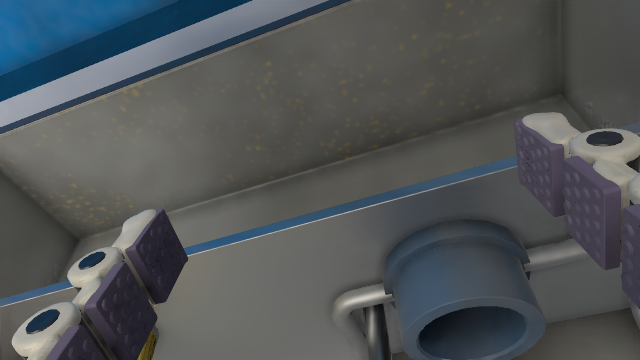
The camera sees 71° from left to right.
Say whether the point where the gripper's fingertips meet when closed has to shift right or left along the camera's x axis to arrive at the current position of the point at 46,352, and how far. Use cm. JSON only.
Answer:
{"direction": "left", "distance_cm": 6.6}

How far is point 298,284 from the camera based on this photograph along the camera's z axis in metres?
0.37

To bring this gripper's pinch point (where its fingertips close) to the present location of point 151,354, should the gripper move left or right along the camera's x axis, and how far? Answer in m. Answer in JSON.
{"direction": "left", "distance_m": 0.155}

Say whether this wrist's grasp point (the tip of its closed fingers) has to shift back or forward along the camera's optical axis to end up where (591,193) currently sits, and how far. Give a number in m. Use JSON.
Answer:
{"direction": "back", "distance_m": 0.051}

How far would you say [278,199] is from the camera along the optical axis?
68.4cm

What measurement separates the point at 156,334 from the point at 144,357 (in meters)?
0.03

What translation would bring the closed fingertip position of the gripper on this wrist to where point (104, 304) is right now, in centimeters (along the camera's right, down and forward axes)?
(-6.0, 2.7, -3.7)

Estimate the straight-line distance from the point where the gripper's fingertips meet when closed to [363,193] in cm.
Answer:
48.0

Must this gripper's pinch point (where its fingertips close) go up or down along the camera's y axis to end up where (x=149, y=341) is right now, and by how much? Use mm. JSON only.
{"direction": "down", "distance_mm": 137}

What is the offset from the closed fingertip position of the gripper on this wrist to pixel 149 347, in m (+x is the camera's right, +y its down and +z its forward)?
(-0.154, 0.141, 0.240)

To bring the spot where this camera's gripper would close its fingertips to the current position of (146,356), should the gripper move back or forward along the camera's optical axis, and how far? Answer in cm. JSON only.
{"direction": "forward", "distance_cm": 23.3}

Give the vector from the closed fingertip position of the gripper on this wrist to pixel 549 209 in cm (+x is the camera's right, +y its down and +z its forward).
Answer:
(5.9, 0.4, -2.4)

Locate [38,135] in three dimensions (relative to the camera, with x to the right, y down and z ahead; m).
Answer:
(-0.410, -0.065, 0.651)

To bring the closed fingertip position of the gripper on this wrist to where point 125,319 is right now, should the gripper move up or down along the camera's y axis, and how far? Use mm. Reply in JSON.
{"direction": "down", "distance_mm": 33}

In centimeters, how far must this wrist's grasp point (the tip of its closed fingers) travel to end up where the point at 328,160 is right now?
54.4

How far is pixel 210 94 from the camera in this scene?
0.61 meters

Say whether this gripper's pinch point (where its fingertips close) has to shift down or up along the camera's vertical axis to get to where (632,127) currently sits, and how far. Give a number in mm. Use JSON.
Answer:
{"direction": "up", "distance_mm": 37}

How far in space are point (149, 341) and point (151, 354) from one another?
0.51 inches

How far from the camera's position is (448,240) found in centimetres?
31.0
